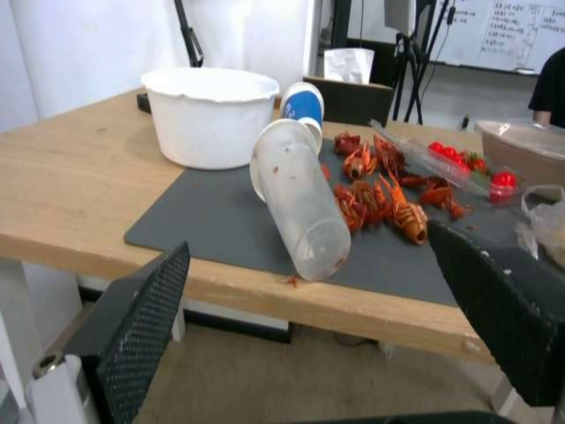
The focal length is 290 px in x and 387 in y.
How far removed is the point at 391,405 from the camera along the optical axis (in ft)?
3.444

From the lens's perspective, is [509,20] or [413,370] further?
[509,20]

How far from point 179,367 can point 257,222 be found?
93.0cm

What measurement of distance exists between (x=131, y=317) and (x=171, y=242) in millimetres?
243

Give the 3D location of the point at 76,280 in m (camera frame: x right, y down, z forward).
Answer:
(-0.908, 0.215, 1.250)

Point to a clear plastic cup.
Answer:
(300, 201)

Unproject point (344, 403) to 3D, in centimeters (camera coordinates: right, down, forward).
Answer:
(22.6, 51.5, 104.1)

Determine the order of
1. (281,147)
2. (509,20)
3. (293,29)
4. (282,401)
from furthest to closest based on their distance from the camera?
1. (509,20)
2. (282,401)
3. (293,29)
4. (281,147)

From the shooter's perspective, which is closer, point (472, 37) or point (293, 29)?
point (293, 29)

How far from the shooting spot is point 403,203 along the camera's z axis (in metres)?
0.355

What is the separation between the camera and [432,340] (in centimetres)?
24.8

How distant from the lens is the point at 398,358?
1.201m

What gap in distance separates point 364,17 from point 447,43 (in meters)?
0.704

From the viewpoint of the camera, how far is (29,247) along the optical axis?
29.9 centimetres

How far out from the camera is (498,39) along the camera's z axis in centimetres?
229.3

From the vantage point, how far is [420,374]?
3.789 ft

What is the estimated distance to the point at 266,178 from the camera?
0.315 m

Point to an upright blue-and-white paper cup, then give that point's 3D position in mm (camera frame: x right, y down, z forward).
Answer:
(303, 109), at (40, -148, 536)

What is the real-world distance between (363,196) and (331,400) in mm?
858
